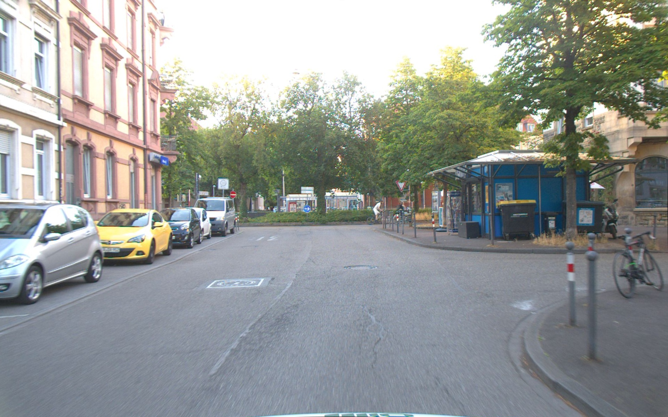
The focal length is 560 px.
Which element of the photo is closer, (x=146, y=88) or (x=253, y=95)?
(x=146, y=88)

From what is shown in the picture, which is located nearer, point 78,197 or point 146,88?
point 78,197

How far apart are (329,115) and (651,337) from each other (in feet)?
130

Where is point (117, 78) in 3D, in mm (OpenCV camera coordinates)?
(-10521, -5717, 26627)

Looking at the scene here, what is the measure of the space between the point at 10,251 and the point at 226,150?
119 feet

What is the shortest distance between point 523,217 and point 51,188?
16.6m

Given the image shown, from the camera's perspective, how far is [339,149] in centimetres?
4477

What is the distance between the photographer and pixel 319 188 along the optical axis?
159 feet

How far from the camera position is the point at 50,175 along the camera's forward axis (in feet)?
64.9

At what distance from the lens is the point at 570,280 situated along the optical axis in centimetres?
1089

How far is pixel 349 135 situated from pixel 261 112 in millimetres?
7831

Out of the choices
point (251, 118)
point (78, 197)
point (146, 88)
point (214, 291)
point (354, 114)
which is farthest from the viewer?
point (354, 114)

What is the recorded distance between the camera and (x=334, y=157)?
45.1 m

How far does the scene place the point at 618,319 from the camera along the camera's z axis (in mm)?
7093

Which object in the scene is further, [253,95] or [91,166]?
[253,95]

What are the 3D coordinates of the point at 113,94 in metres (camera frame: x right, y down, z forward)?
(-10.65, -4.96, 26.45)

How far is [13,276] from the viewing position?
343 inches

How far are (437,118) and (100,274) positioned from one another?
20041 millimetres

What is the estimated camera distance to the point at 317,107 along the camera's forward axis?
4440cm

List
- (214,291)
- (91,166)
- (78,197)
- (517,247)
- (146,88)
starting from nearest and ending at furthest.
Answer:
(214,291), (517,247), (78,197), (91,166), (146,88)

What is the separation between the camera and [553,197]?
20474 mm

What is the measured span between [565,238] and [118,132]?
797 inches

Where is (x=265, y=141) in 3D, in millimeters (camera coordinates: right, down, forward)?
(-6636, -5434, 50652)
